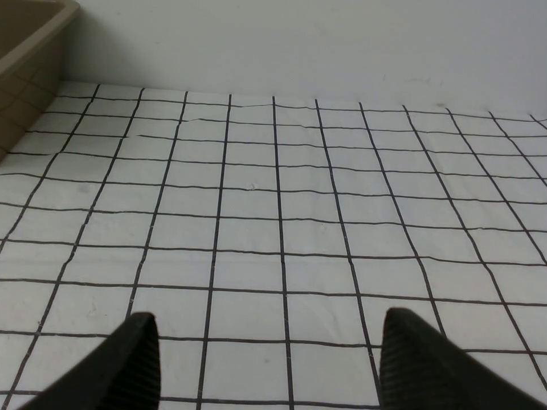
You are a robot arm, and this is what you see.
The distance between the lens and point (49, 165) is 17.3 inches.
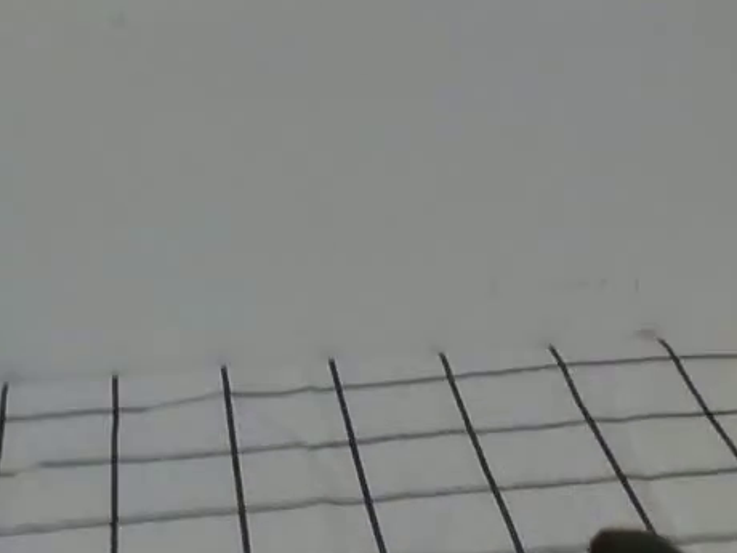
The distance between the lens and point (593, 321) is 26.1 inches.
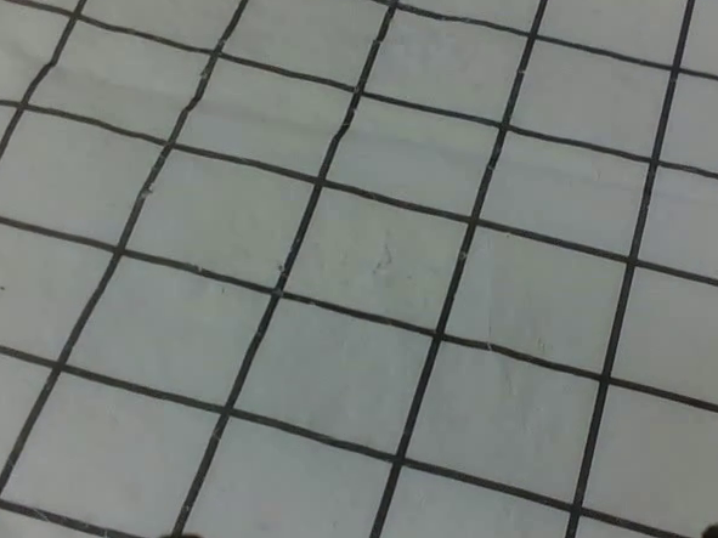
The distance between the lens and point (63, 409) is 11.9 inches.
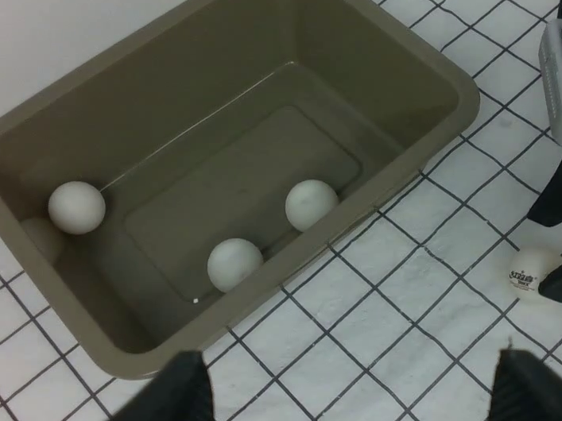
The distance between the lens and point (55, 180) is 22.1 inches.
